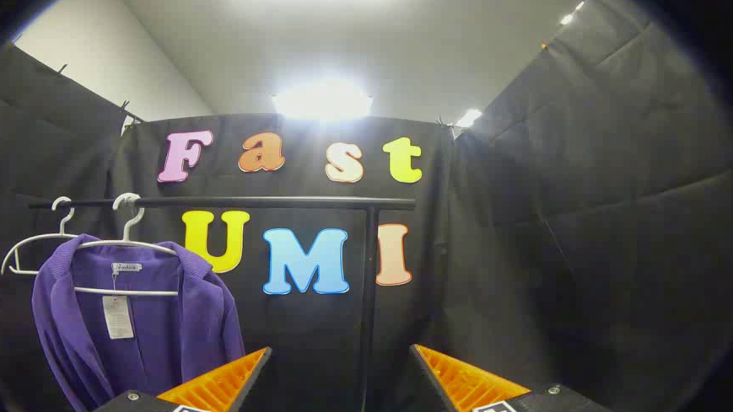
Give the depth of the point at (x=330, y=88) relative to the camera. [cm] Close to 289.3 centimetres.
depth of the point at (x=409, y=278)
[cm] Maybe 111.3 centimetres.
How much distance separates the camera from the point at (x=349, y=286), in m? Estimated at 1.057 metres.
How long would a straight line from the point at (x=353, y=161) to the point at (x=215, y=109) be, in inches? They're about 110.8 inches apart.
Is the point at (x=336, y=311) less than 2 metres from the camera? Yes.
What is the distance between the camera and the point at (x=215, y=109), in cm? The depth is 294.7 centimetres.
